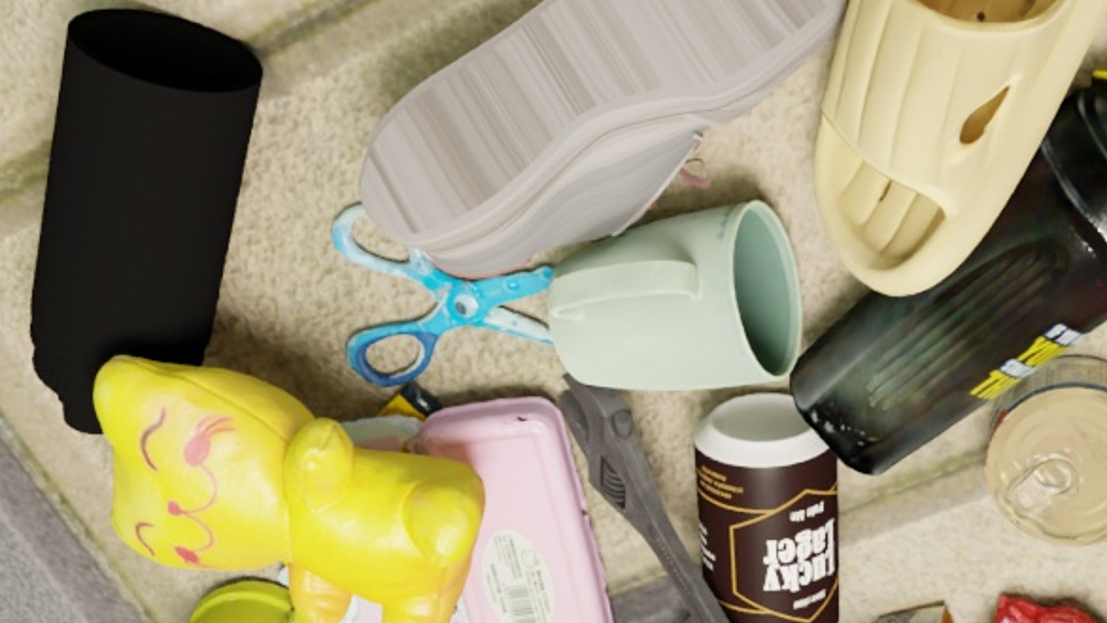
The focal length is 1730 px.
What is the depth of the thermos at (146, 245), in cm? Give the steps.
Opposite edges: (154, 9), (95, 433)
True size across the line of sight ~ 20.8 cm
Size in the image = sqrt((154 - 95)**2 + (433 - 9)**2) = 428 px
Depth = focal length * true size / size in the image = 1730 * 20.8 / 428 = 84.1 cm
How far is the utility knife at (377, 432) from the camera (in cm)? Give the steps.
Opposite edges: (428, 413), (275, 570)
True size across the line of sight ~ 11.9 cm
Size in the image = sqrt((428 - 275)**2 + (570 - 413)**2) = 219 px
Depth = focal length * true size / size in the image = 1730 * 11.9 / 219 = 94.0 cm
